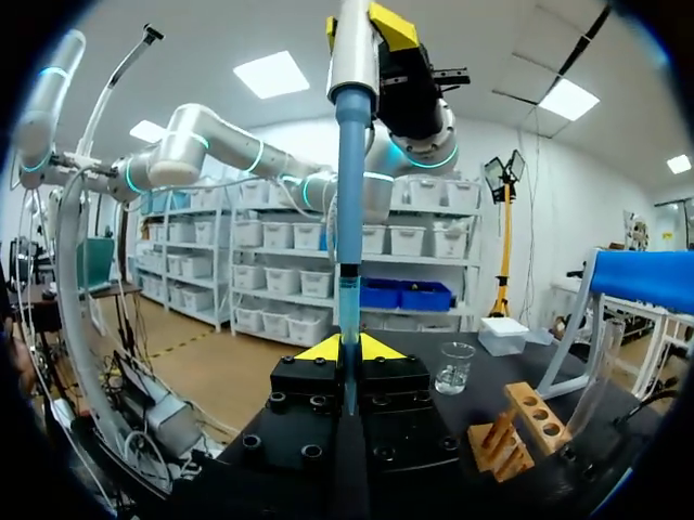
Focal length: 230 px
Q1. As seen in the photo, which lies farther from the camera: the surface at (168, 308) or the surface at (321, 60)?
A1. surface at (168, 308)

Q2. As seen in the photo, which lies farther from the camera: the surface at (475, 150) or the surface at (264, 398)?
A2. surface at (475, 150)

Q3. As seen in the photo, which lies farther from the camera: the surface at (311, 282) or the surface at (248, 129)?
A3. surface at (248, 129)

